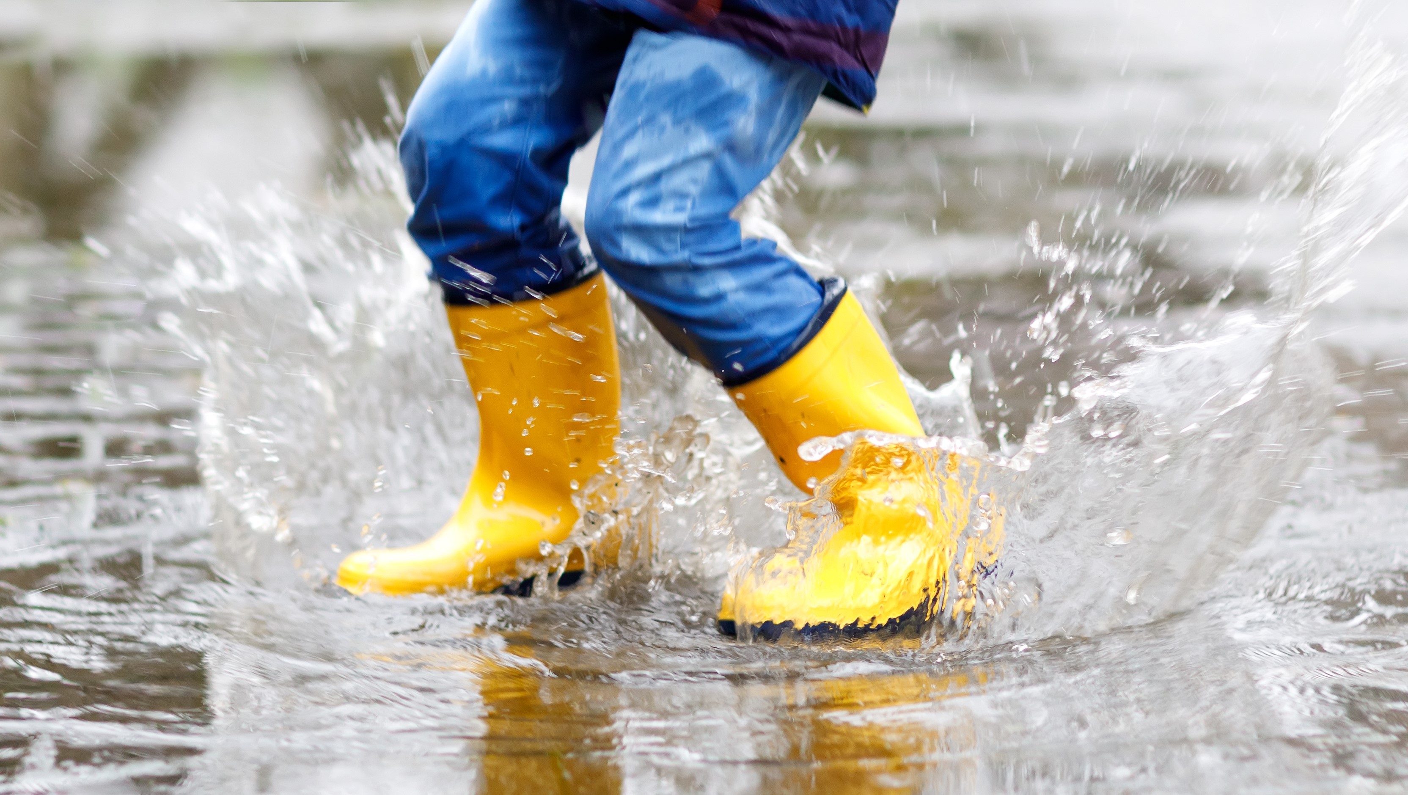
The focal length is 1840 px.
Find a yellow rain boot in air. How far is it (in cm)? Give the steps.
Pixel: (865, 496)
Edge pixels: (842, 631), (848, 293)
Size in the image = sqrt((848 - 842)^2 + (631 - 293)^2) = 338 px
Actual size: about 20.0 cm
Distance from the camera = focal length * actual size / size in the image = 1840 * 20.0 / 338 = 108.9 cm
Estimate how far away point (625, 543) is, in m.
1.205
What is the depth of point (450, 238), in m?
1.117
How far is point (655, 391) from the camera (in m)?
1.420
